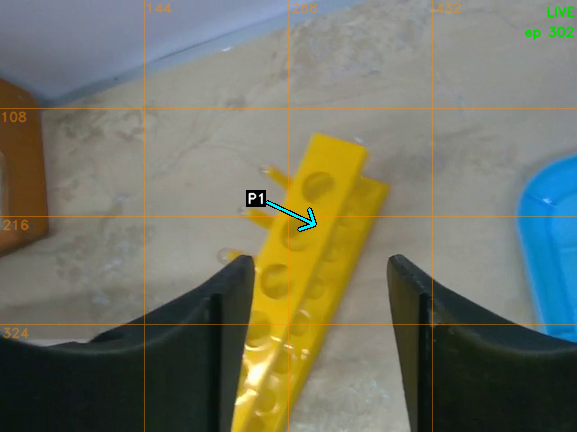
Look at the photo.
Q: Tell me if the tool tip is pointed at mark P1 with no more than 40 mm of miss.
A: nope
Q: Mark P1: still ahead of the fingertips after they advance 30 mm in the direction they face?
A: yep
